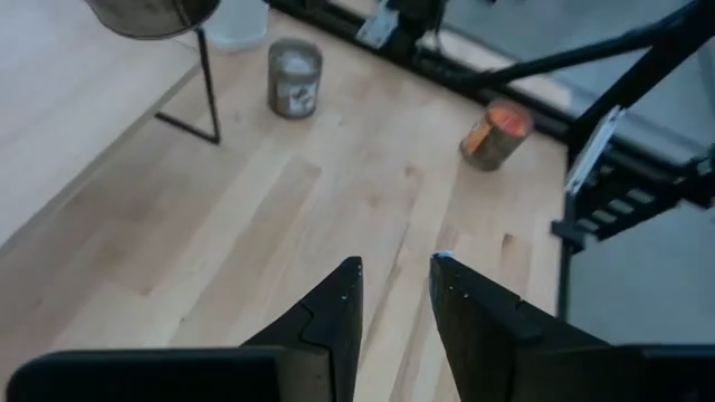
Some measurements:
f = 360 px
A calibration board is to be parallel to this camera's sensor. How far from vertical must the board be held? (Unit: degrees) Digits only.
57
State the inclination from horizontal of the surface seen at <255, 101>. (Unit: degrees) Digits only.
0
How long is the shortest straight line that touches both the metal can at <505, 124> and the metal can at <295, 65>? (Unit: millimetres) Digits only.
238
